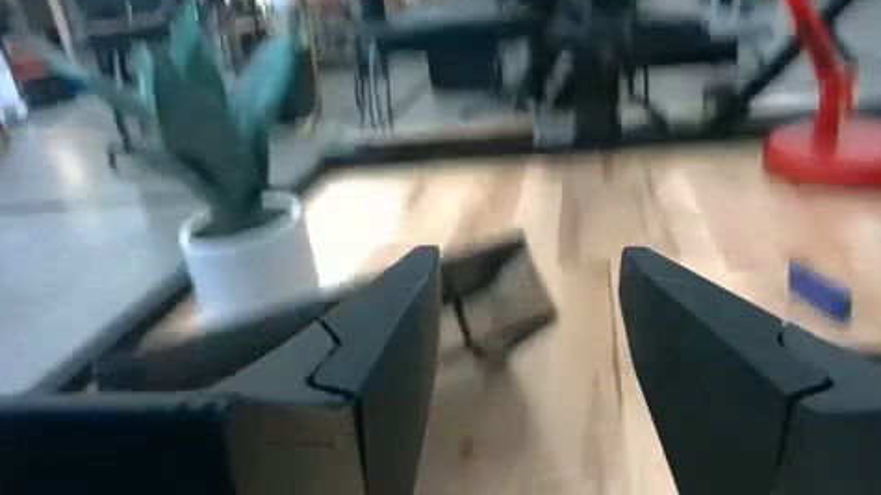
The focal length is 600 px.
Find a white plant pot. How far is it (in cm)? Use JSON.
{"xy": [253, 266], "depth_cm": 44.1}
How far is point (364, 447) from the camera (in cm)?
6.1
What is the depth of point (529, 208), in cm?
48.9
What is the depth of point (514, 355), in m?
0.325
